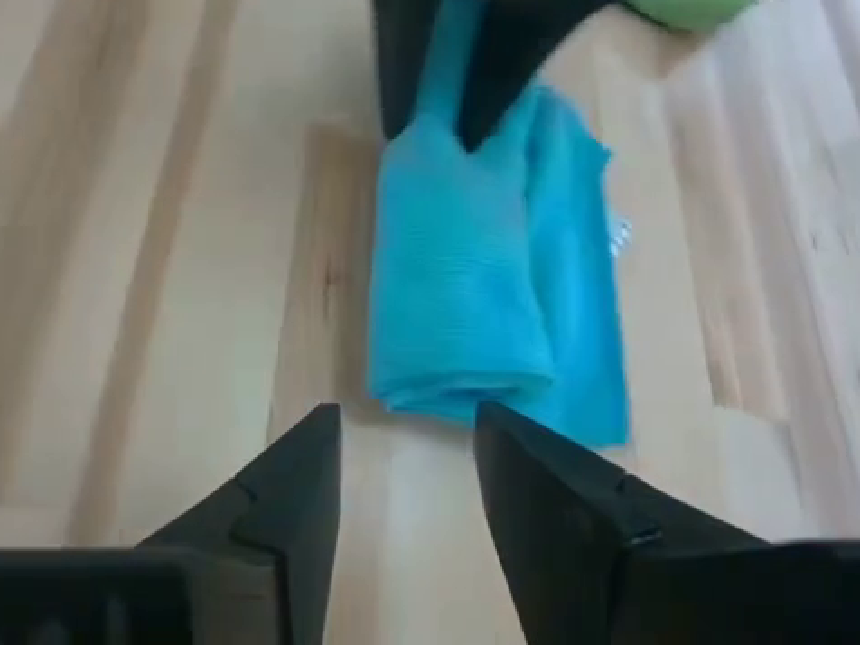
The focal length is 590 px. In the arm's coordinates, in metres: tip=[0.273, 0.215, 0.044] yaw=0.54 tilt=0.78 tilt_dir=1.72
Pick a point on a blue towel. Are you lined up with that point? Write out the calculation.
Blue towel: pixel (492, 280)
Spot straight below the gripper: (314, 459)
Gap right in the image ≈ 0.043 m
Gap up in the image ≈ 0.049 m
Image right, in the arm's axes = (cos(yaw), sin(yaw)) = (cos(0.54), sin(0.54)) = (0.858, 0.514)
Image up, in the arm's axes = (-sin(yaw), cos(yaw)) = (-0.514, 0.858)
Move = gap right × image right + gap up × image up = 0.043 × (0.858, 0.514) + 0.049 × (-0.514, 0.858) = (0.012, 0.064) m
Goal = tip + move = (0.273, 0.215) + (0.012, 0.064) = (0.285, 0.279) m
Distance to move = √(0.012² + 0.064²) = 0.065 m
Lined up (within 0.02 m)? 0.065 ≥ 0.02, so no
